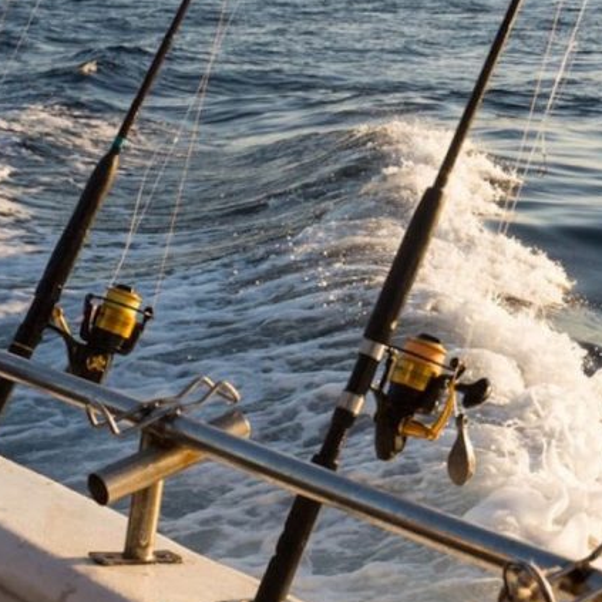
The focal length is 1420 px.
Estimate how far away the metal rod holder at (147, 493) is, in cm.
190.6
